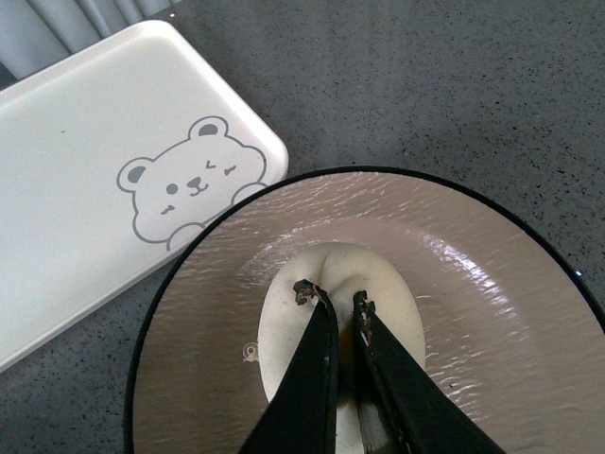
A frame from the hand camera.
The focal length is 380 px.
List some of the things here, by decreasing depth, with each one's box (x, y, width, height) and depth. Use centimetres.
- white plastic tray: [0, 21, 288, 350]; 33.7 cm
- brown plate: [126, 167, 479, 286]; 17.9 cm

